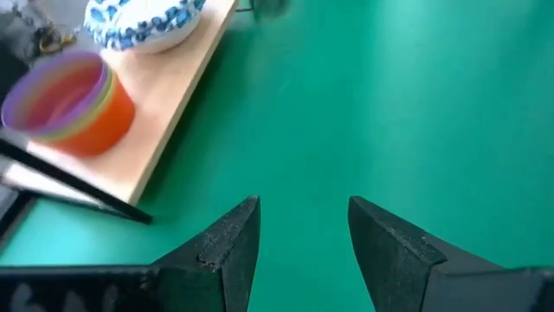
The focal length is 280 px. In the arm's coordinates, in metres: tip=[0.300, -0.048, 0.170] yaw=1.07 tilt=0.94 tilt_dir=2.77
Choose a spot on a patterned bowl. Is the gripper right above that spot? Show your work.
Patterned bowl: pixel (141, 25)
Where the gripper would land: (324, 282)
Gap right in the picture ≈ -0.192 m
Gap up in the picture ≈ 0.276 m
Picture right, in the arm's axes = (cos(yaw), sin(yaw)) = (cos(1.07), sin(1.07)) = (0.480, 0.877)
Picture up, in the arm's axes = (-sin(yaw), cos(yaw)) = (-0.877, 0.480)
Move = gap right × picture right + gap up × picture up = -0.192 × (0.480, 0.877) + 0.276 × (-0.877, 0.480) = (-0.334, -0.036) m
Target = tip + move = (0.300, -0.048) + (-0.334, -0.036) = (-0.034, -0.084) m
Distance to move = √((-0.334)² + (-0.036)²) = 0.336 m
Lined up (within 0.02 m)? 0.336 ≥ 0.02, so no
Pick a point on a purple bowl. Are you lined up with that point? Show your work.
Purple bowl: pixel (72, 61)
Where the gripper would land: (324, 282)
Gap right in the picture ≈ -0.265 m
Gap up in the picture ≈ 0.224 m
Picture right, in the arm's axes = (cos(yaw), sin(yaw)) = (cos(1.07), sin(1.07)) = (0.480, 0.877)
Picture up, in the arm's axes = (-sin(yaw), cos(yaw)) = (-0.877, 0.480)
Move = gap right × picture right + gap up × picture up = -0.265 × (0.480, 0.877) + 0.224 × (-0.877, 0.480) = (-0.324, -0.125) m
Target = tip + move = (0.300, -0.048) + (-0.324, -0.125) = (-0.024, -0.173) m
Distance to move = √((-0.324)² + (-0.125)²) = 0.347 m
Lined up (within 0.02 m)? 0.347 ≥ 0.02, so no
